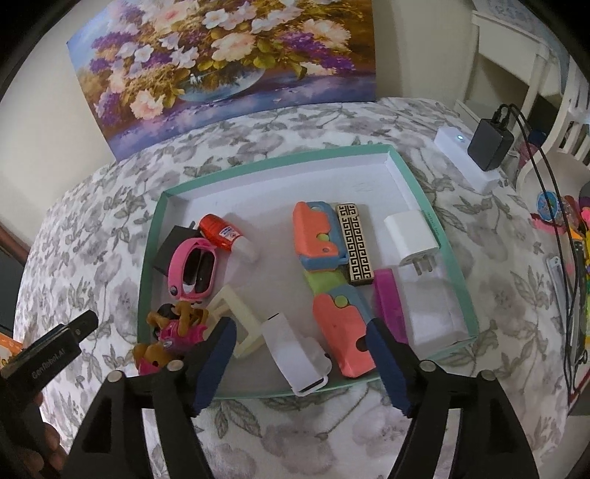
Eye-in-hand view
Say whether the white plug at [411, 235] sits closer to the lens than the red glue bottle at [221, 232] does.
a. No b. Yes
b. Yes
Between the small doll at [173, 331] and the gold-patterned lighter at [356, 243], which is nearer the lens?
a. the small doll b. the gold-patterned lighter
a. the small doll
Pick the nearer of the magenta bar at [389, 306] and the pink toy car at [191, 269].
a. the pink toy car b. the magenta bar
b. the magenta bar
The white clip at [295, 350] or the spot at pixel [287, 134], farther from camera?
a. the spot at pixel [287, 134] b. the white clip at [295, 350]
a. the spot at pixel [287, 134]
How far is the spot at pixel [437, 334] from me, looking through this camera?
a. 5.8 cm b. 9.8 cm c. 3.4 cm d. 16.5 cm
d. 16.5 cm
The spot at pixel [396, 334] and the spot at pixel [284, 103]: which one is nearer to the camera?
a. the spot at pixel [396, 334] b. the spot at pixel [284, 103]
a. the spot at pixel [396, 334]
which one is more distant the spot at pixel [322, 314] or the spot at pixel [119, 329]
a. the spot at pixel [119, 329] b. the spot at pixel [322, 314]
a. the spot at pixel [119, 329]
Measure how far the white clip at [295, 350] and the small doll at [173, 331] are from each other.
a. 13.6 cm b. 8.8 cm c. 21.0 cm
b. 8.8 cm
